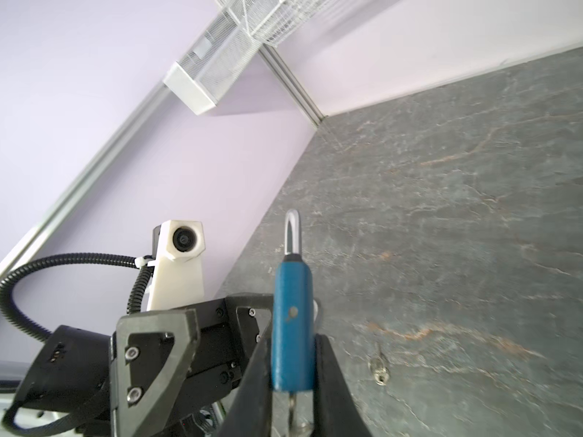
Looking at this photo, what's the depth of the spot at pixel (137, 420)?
around 137 mm
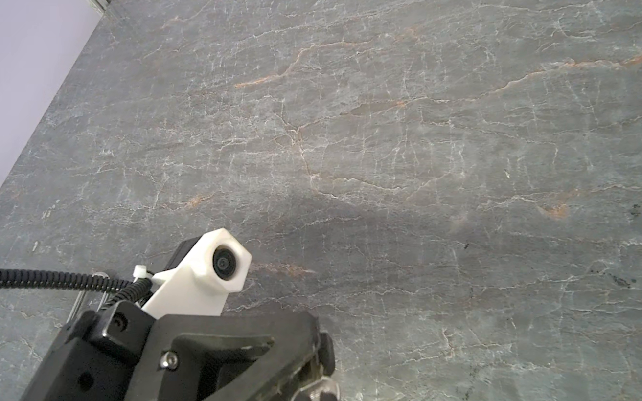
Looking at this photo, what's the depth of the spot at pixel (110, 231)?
around 433 mm
